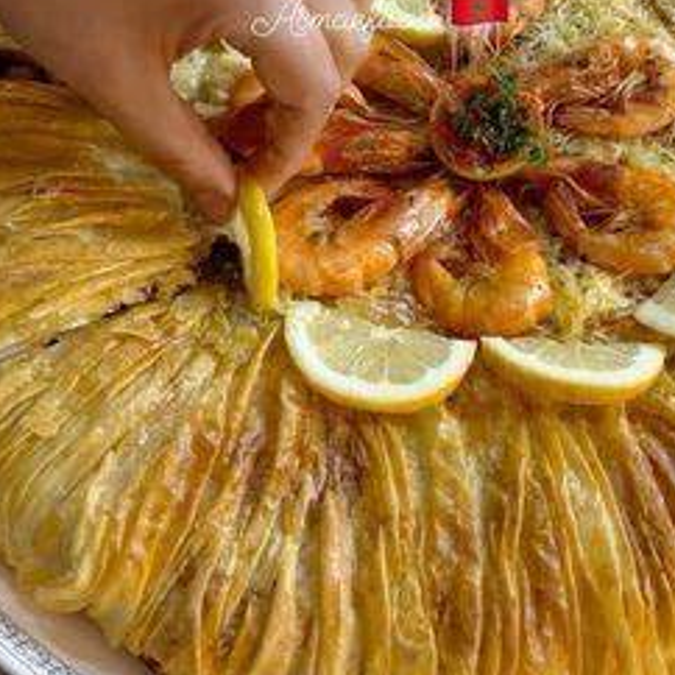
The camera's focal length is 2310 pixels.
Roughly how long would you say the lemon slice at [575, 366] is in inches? 2.2 inches
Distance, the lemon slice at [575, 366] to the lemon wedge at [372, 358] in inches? 2.5 inches
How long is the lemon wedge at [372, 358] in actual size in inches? 2.2 inches
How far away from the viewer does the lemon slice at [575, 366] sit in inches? 28.8 inches
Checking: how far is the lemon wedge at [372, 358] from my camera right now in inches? 28.8 inches
